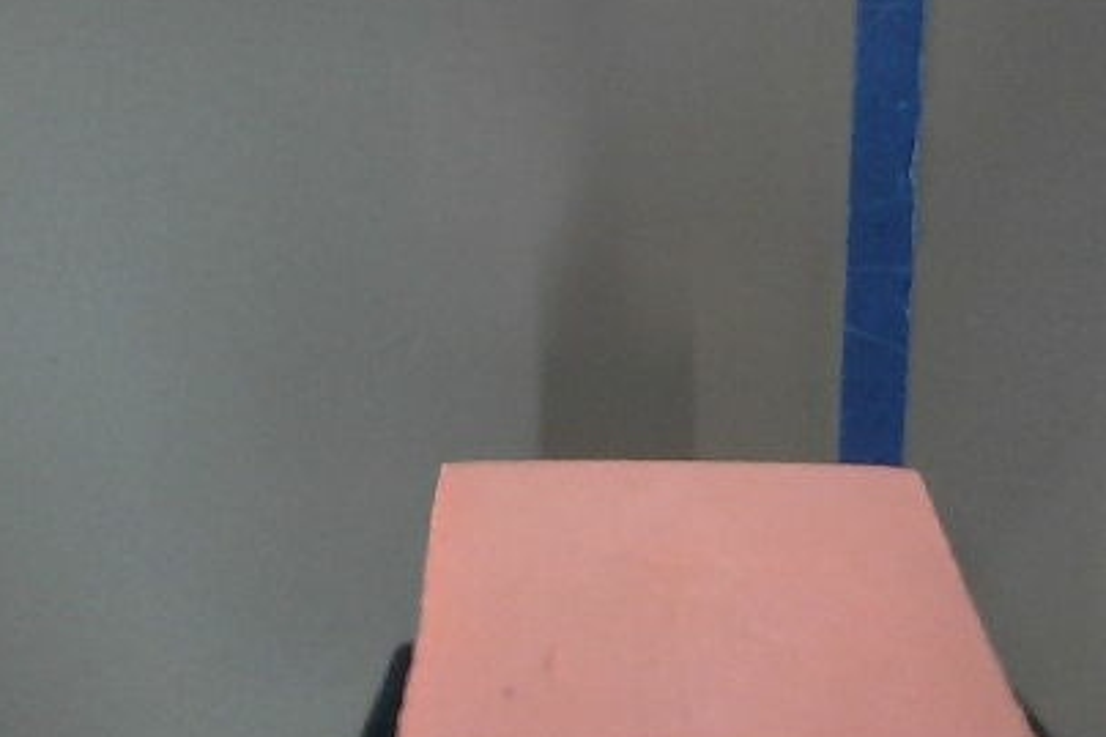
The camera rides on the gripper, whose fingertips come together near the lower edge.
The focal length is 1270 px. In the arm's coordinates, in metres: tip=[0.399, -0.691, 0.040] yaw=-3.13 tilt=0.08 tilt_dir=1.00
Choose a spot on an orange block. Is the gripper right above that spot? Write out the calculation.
Orange block: at (702, 680)
Going straight down, the gripper lands at: (677, 580)
Error right in the image ~ 0.001 m
Error up in the image ~ 0.022 m (measured parallel to the ground, though from here the point appears below the landing spot)
Image right, in the arm's axes = (cos(yaw), sin(yaw)) = (cos(-3.13), sin(-3.13)) = (-1.000, -0.012)
Image up, in the arm's axes = (-sin(yaw), cos(yaw)) = (0.012, -1.000)
Move = error right * image right + error up * image up = 0.001 * (-1.000, -0.012) + 0.022 * (0.012, -1.000) = (-0.001, -0.022) m
New position = tip + move = (0.399, -0.691) + (-0.001, -0.022) = (0.398, -0.713) m
Length of the move = sqrt((-0.001)**2 + (-0.022)**2) = 0.022 m
Lined up (within 0.02 m)? 0.022 >= 0.02, so no
